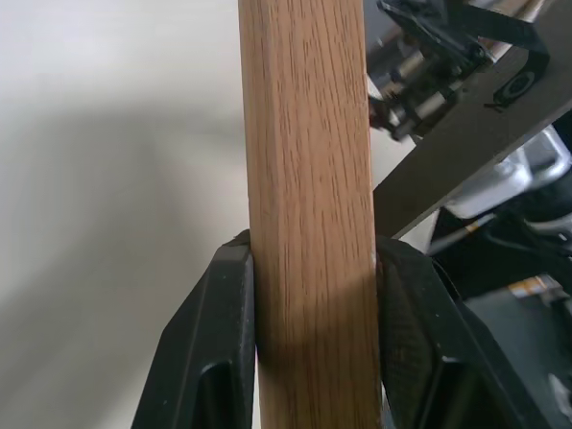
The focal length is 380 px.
Question: Is point [409, 300] less than 10 cm from the camera?
Answer: Yes

Question: Guess how far point [260, 55] is from the lens. Answer in cm.
Answer: 8.5 cm

Question: Please compute the straight-line distance between point [321, 205] and point [339, 82]. Answer in cm.
Answer: 3.0 cm

Question: Tell me the distance between point [260, 55] and point [307, 289]. Answer in cm.
Answer: 5.3 cm

Question: Tell me how far into the scene point [307, 289] sits, measured from the camera. Answer in cm.
Answer: 7.5 cm

Question: Between point [376, 369] and point [409, 300], how far is it? Answer in cm.
Answer: 1.9 cm

Question: How far into the scene is point [339, 82], counting from the camera? Answer in cm.
Answer: 8.5 cm

Question: What's the depth of point [321, 205] in this frame? Answer in cm.
Answer: 7.7 cm

